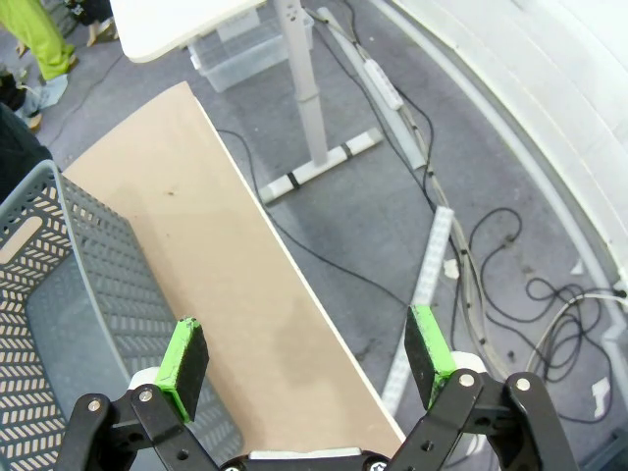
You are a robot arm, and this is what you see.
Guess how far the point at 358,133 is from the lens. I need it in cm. 132.7 centimetres.
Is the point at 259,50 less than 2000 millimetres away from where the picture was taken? Yes.
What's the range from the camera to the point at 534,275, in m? 1.109 metres.
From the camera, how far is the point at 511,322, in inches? 42.5 inches.
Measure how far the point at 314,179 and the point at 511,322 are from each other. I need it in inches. 34.6 inches.
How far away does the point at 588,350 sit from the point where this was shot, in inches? 39.6 inches.
